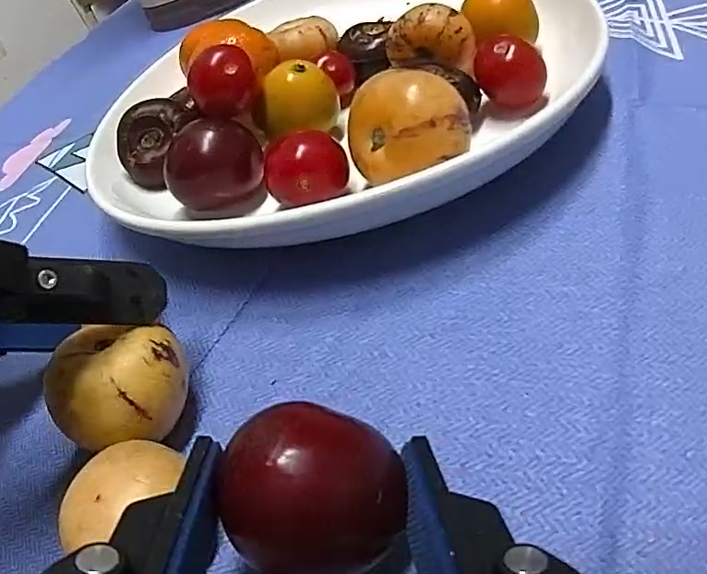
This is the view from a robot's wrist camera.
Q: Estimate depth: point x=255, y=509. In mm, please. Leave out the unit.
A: 101
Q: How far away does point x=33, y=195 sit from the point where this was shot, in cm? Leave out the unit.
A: 33.5
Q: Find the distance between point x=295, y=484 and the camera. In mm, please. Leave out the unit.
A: 101
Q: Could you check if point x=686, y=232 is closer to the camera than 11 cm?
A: nope
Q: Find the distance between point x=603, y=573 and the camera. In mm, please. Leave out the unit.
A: 109
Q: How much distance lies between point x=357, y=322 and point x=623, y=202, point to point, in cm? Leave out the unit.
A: 10.4
